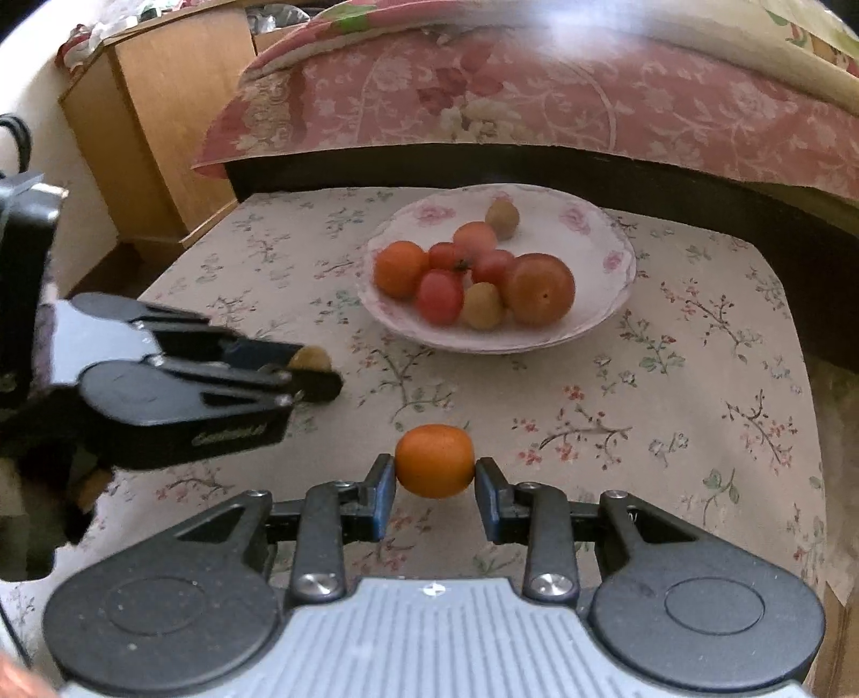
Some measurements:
If you use the orange fruit seen at x=435, y=460 as a reference, is the wooden cabinet seen at x=161, y=124 on the left or the right in the photo?
Answer: Left.
Going by the photo, to move the orange fruit seen at x=435, y=460 to where the rose-patterned china bowl seen at x=602, y=317 is, would you go right or left?
Answer: Right.
which direction in depth does the orange fruit seen at x=435, y=460 travel to get to the wooden cabinet seen at x=161, y=124: farther from the camera or closer to it?
Answer: Farther.
To reach the wooden cabinet seen at x=161, y=124, which vertical direction in the picture must the orange fruit seen at x=435, y=460 travel?
Answer: Up.
In terms of width, is the orange fruit seen at x=435, y=460 larger than 4.7 cm?
Answer: No.
To reach the wooden cabinet seen at x=161, y=124, which vertical direction in the picture must the rose-patterned china bowl seen at x=602, y=317 travel?
Answer: Up.
